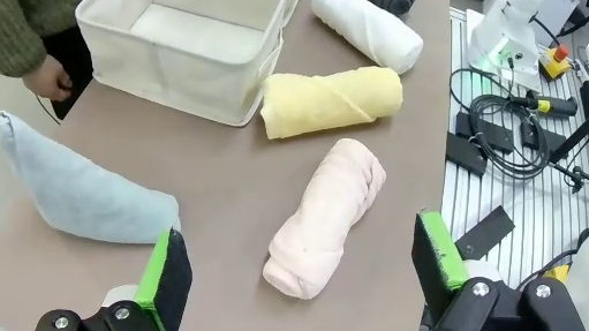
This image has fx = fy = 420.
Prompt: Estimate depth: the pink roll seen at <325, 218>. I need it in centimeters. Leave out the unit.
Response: 47.8

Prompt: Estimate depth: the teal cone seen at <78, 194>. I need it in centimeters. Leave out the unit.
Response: 43.2

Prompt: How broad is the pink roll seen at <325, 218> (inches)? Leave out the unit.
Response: 2.7

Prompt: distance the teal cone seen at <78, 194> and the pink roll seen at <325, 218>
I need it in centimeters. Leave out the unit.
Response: 28.6

